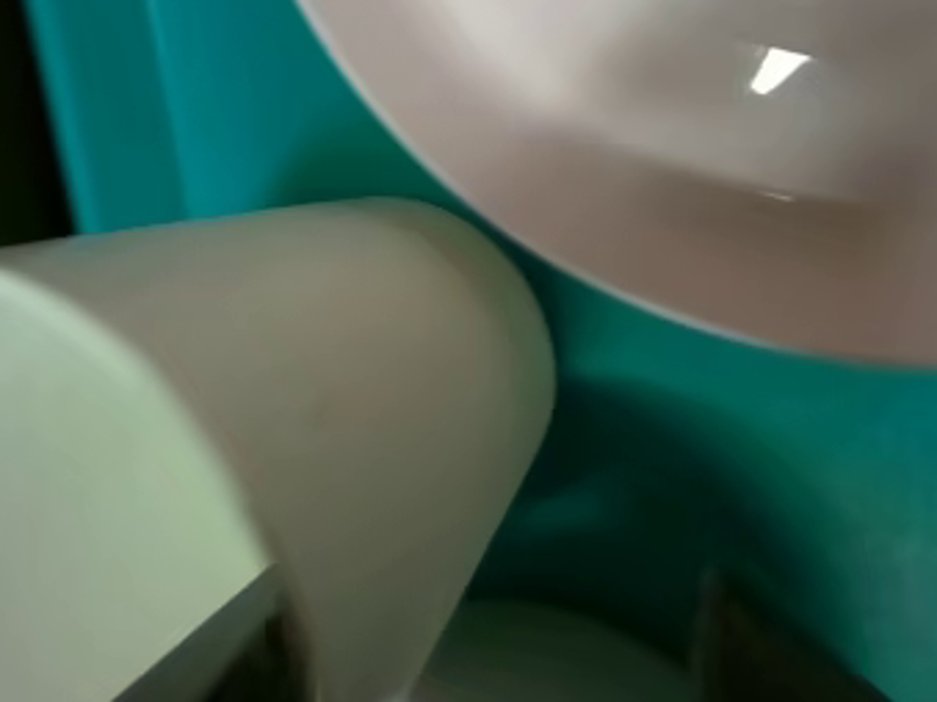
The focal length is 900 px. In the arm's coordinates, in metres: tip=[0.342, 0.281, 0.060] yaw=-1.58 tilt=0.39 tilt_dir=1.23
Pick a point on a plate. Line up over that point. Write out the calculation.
Plate: at (899, 67)
Where the gripper would land: (639, 386)
Error right in the image ≈ 0.035 m
Error up in the image ≈ 0.053 m
Image right, in the arm's axes = (cos(yaw), sin(yaw)) = (cos(-1.58), sin(-1.58)) = (-0.009, -1.000)
Image up, in the arm's axes = (-sin(yaw), cos(yaw)) = (1.000, -0.009)
Move = error right · image right + error up · image up = 0.035 · (-0.009, -1.000) + 0.053 · (1.000, -0.009) = (0.053, -0.035) m
New position = tip + move = (0.342, 0.281) + (0.053, -0.035) = (0.395, 0.246) m
Distance to move = √(0.053² + (-0.035)²) = 0.064 m
Lined up to begin with (within 0.02 m)? 0.064 ≥ 0.02, so no
